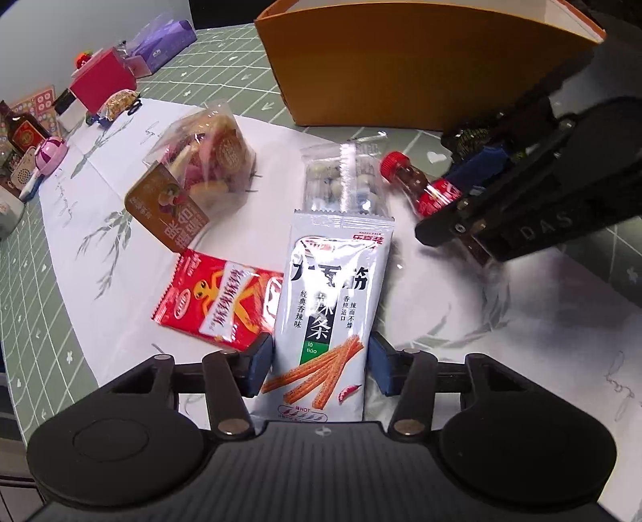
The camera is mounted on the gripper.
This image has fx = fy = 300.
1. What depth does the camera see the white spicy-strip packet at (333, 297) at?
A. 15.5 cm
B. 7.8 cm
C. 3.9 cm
A
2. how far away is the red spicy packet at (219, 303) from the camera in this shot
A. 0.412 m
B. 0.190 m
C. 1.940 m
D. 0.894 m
B
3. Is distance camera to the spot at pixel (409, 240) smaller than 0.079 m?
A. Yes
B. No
B
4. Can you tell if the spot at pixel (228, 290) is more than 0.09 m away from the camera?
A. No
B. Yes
B
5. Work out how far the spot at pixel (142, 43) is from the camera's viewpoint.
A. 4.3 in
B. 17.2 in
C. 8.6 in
B
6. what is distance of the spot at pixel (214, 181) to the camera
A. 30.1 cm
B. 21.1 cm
B
